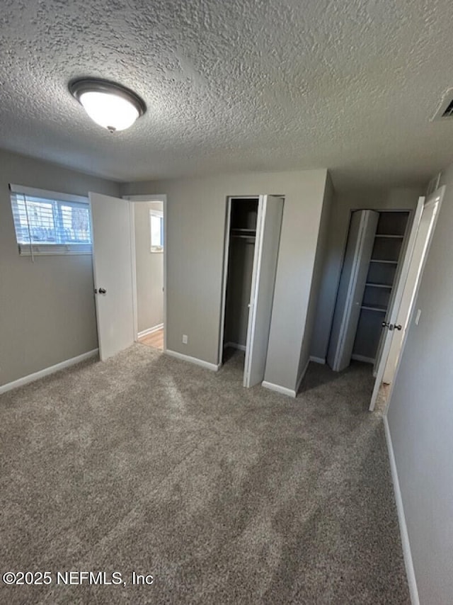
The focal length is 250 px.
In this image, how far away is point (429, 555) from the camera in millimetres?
1141

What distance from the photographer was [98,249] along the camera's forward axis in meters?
2.99

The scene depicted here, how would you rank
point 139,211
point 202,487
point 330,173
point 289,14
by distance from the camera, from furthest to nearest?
point 139,211
point 330,173
point 202,487
point 289,14

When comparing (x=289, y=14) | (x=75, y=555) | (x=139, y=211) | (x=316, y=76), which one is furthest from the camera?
(x=139, y=211)

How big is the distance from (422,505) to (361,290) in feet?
7.98

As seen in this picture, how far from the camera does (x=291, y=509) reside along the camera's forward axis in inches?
62.1

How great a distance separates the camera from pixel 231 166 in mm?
2338

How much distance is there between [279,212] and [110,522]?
2683 millimetres

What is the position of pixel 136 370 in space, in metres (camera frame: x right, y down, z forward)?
(-1.11, 0.83, 3.09)

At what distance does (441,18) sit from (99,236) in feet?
10.2

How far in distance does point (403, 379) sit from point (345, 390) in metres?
0.87

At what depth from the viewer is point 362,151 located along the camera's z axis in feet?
5.74

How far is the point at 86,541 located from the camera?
1354mm

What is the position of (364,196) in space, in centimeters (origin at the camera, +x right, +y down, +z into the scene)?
(169, -130, 308)

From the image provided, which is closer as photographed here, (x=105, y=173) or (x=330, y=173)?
(x=330, y=173)

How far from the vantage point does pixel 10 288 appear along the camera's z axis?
2482mm

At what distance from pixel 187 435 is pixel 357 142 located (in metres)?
2.50

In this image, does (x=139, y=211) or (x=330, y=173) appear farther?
(x=139, y=211)

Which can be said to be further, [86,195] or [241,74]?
[86,195]

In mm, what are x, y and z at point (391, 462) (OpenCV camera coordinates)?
(1280, 1241, 1945)

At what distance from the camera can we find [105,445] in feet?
6.47

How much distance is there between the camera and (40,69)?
3.48 ft

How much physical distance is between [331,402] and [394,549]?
1.32 meters
